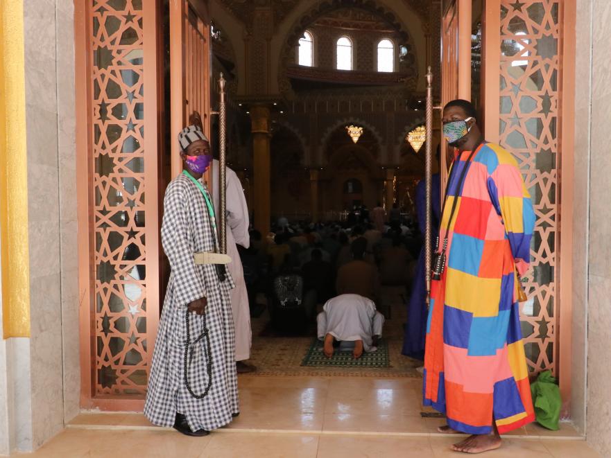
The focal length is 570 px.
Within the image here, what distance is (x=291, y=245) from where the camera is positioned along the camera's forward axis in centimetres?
726

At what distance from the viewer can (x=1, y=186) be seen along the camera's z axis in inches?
103

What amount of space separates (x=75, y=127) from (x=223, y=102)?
2.68 ft

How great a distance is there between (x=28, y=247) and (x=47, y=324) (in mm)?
414

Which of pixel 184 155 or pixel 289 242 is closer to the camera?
pixel 184 155

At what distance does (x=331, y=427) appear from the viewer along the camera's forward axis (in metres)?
2.90

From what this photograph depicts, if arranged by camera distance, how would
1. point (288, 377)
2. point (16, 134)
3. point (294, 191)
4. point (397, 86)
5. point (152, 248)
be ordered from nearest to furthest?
point (16, 134) → point (152, 248) → point (288, 377) → point (397, 86) → point (294, 191)

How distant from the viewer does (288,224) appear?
12.3 meters

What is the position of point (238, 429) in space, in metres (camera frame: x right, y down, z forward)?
(-0.34, 1.02, 2.88)

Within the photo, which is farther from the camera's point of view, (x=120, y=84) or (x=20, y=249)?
(x=120, y=84)

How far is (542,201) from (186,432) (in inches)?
86.2

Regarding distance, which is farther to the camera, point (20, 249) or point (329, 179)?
point (329, 179)

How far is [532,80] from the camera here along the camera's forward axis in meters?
3.07

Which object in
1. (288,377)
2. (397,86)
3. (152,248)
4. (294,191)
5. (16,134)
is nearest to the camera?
(16,134)

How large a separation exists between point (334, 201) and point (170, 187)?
60.5ft

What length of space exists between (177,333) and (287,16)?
850 centimetres

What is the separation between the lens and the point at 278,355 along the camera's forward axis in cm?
449

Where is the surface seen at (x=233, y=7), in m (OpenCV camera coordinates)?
(-1.31, -4.04, 10.37)

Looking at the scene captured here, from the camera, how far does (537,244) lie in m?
3.05

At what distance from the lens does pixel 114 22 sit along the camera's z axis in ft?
10.6

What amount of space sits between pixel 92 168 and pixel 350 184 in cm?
1822

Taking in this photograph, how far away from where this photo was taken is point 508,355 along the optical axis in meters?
2.57

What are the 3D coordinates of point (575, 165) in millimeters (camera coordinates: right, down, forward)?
(1384, -327, 2909)
